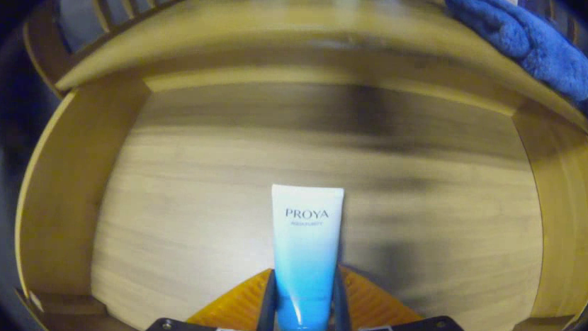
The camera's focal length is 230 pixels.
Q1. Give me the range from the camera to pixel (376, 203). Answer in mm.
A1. 170

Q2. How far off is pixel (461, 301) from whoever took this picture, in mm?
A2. 121

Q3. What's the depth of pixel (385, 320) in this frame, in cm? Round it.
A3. 7

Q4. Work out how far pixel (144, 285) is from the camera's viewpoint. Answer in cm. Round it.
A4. 14

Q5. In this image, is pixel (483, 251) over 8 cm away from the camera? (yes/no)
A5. yes

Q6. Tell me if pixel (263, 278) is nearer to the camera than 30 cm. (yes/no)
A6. yes

